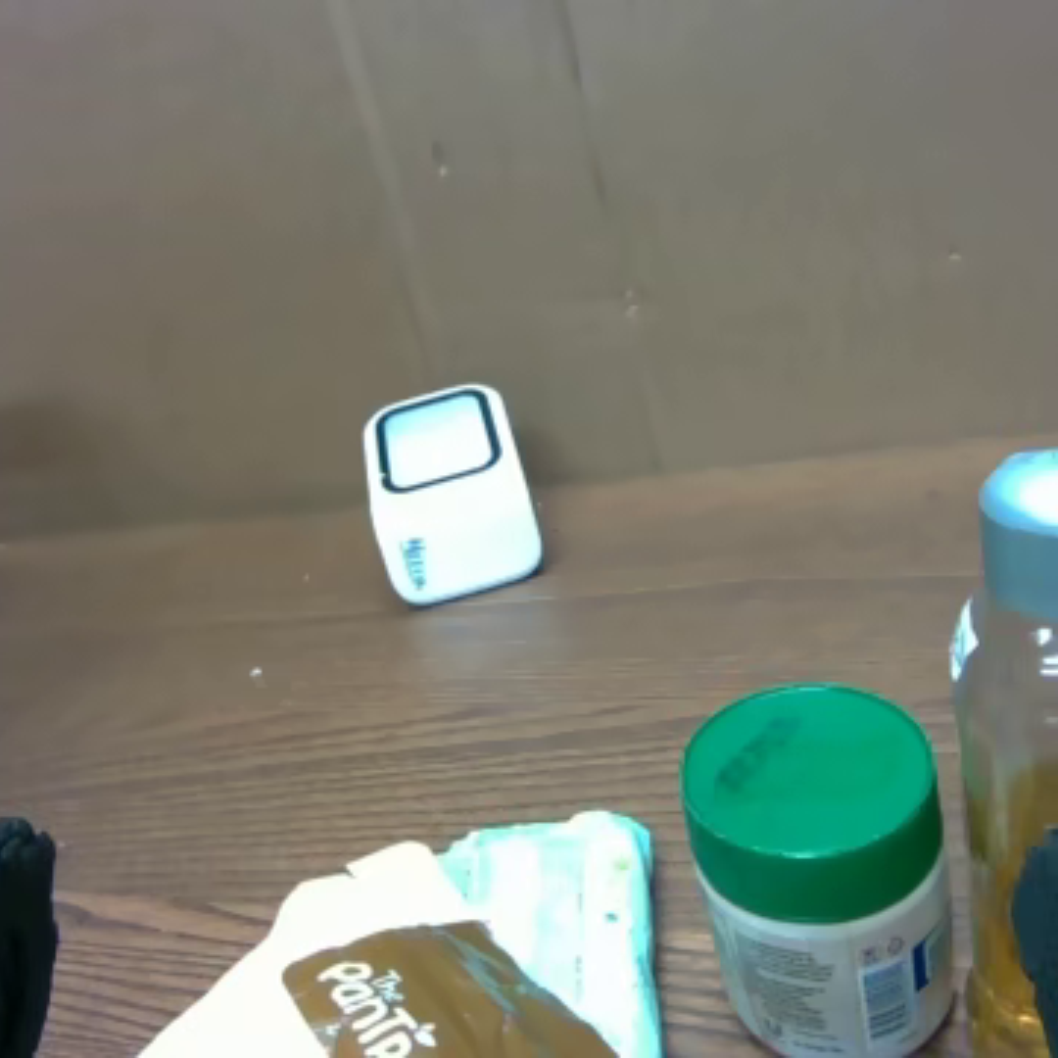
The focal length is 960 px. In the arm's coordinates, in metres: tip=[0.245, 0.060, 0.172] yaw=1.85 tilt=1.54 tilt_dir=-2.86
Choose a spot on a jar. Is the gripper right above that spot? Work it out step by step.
Jar: pixel (812, 777)
Where the gripper would land: below the image
Gap right in the image: about 0.040 m
Gap up in the image: about 0.118 m
Image right, in the arm's axes = (cos(yaw), sin(yaw)) = (cos(1.85), sin(1.85)) = (-0.276, 0.961)
Image up, in the arm's axes = (-sin(yaw), cos(yaw)) = (-0.961, -0.276)
Move = gap right * image right + gap up * image up = 0.040 * (-0.276, 0.961) + 0.118 * (-0.961, -0.276) = (-0.124, 0.006) m
Goal = tip + move = (0.245, 0.060) + (-0.124, 0.006) = (0.121, 0.066) m
Distance to move = sqrt((-0.124)^2 + 0.006^2) = 0.124 m
Lined up (within 0.02 m)? 0.124 >= 0.02, so no
